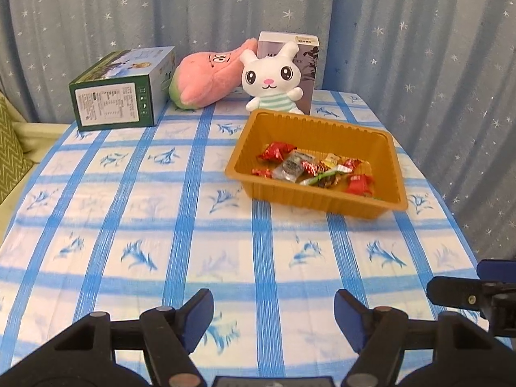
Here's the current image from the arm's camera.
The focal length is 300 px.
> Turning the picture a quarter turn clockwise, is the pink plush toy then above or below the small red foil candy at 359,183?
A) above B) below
A) above
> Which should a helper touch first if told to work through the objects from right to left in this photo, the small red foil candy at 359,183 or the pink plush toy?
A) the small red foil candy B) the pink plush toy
A) the small red foil candy
